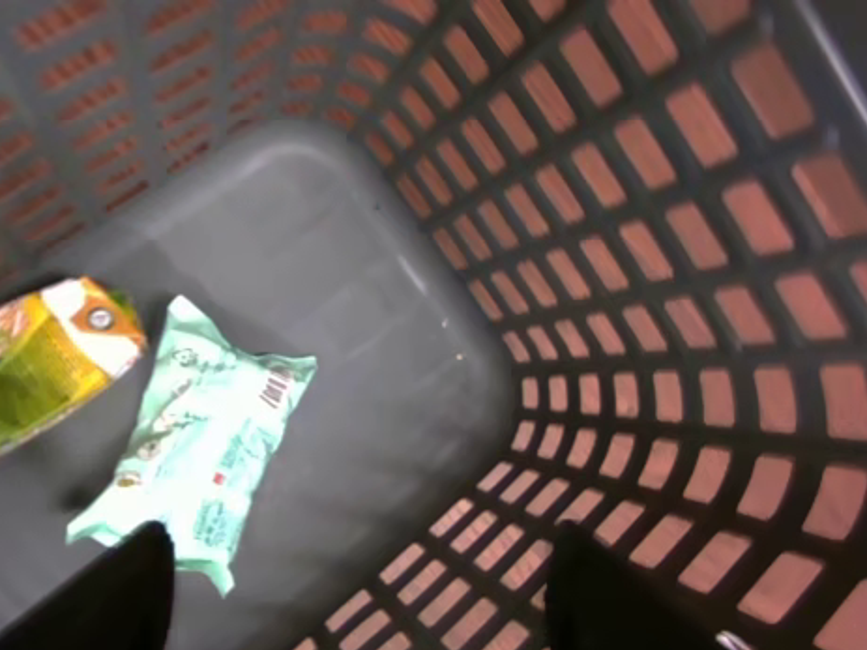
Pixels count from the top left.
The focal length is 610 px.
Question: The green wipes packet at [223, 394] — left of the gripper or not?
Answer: yes

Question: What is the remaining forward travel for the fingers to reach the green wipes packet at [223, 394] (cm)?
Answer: approximately 18.3 cm

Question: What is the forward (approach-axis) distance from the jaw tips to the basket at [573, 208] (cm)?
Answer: approximately 17.7 cm

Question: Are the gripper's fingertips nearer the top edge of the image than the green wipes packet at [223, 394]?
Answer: no

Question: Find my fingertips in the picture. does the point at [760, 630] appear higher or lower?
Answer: lower

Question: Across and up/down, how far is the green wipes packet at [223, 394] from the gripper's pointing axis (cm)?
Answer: 6.0 cm left and 8.2 cm down

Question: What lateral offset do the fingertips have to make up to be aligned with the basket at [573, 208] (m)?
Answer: 0.093 m right

